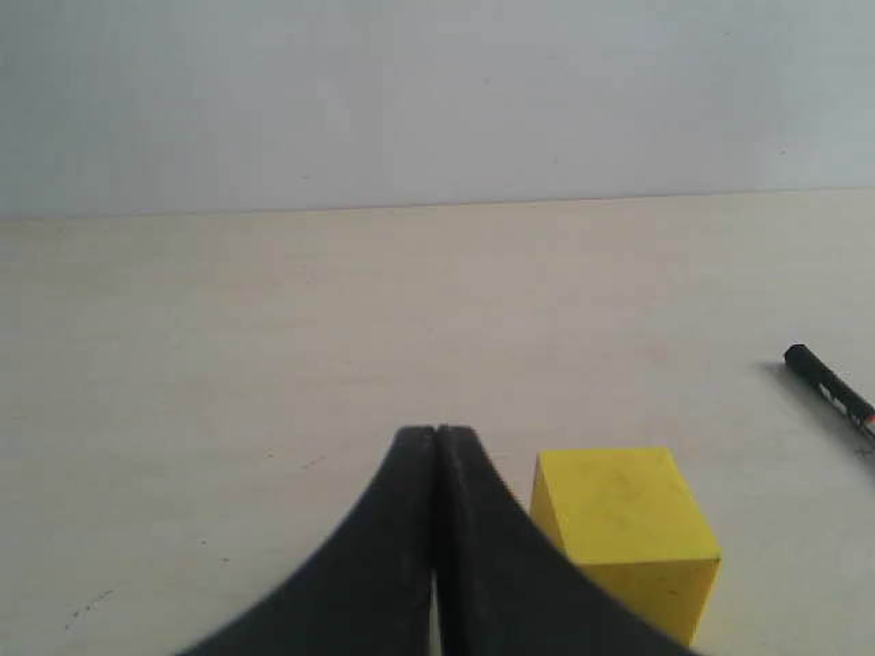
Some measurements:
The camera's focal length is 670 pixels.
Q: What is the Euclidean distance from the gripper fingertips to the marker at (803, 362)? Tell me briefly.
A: About 15.5 inches straight-line.
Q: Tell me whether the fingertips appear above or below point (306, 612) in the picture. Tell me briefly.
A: The fingertips appear above point (306, 612) in the picture.
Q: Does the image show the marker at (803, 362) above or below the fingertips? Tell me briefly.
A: In the image, the marker at (803, 362) is above the fingertips.
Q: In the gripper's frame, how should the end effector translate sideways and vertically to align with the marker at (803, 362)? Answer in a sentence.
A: Go 9.2 inches to the right and 4.7 inches down.
